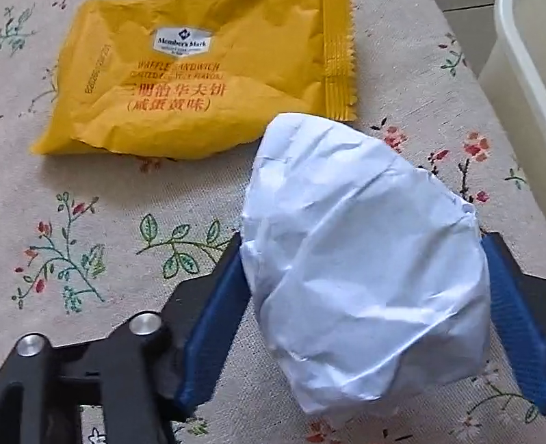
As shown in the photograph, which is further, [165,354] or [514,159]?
[514,159]

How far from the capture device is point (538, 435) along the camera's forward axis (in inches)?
4.60

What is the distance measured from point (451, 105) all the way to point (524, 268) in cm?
6.8

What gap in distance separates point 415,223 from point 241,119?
0.257 ft

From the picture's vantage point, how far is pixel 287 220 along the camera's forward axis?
9.4 centimetres

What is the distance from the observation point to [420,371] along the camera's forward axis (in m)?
0.09

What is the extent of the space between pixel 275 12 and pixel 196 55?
3.5 centimetres

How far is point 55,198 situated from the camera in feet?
0.52

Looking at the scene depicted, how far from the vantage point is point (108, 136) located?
0.477 feet

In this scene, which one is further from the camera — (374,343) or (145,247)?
(145,247)

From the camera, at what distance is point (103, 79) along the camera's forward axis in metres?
0.15

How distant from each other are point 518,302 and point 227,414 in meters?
0.10

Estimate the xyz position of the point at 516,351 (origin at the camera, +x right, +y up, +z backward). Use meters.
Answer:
(0.049, -0.030, -0.077)

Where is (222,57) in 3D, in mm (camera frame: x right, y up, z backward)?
(-21, 62, -153)

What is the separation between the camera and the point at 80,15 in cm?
16.4

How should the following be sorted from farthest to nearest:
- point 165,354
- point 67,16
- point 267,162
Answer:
point 67,16 → point 267,162 → point 165,354

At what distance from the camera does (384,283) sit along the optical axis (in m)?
0.09

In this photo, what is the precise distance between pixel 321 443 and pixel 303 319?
0.07m

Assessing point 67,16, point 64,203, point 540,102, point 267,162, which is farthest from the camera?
point 67,16

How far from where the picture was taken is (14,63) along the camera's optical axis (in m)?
0.18

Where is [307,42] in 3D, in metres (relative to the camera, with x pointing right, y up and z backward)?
(0.011, 0.065, -0.145)

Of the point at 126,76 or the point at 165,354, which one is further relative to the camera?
the point at 126,76

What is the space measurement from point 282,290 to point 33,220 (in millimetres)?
120
